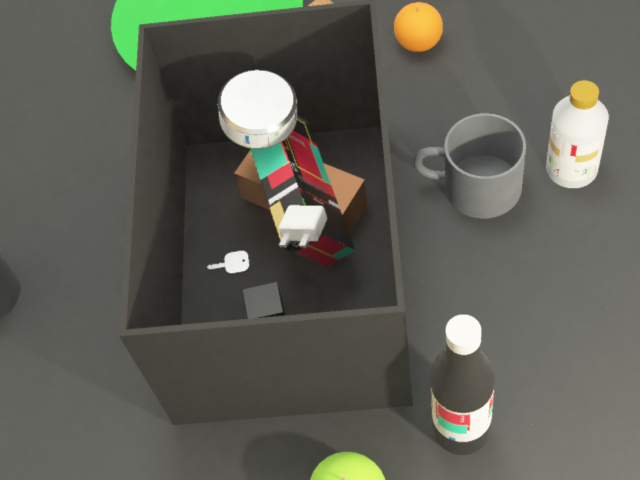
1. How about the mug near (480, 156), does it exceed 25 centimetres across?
no
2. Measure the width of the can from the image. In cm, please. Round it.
about 8 centimetres
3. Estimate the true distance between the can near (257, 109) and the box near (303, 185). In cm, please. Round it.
about 9 centimetres
